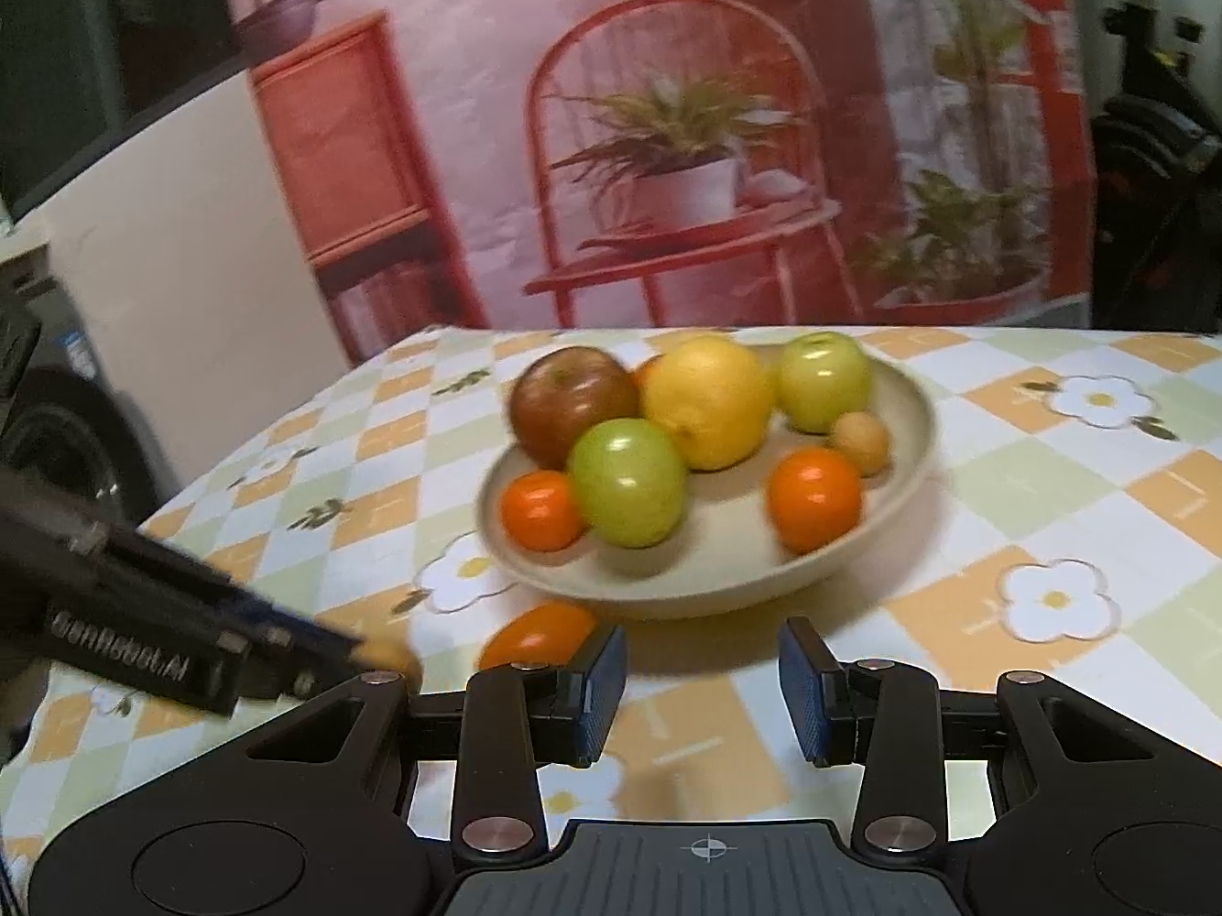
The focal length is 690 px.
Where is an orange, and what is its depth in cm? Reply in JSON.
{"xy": [815, 496], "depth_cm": 22.6}
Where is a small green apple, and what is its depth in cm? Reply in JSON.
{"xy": [627, 472], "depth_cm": 25.0}
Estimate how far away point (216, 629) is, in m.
0.128
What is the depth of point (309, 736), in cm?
7.4
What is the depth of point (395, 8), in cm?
66.2
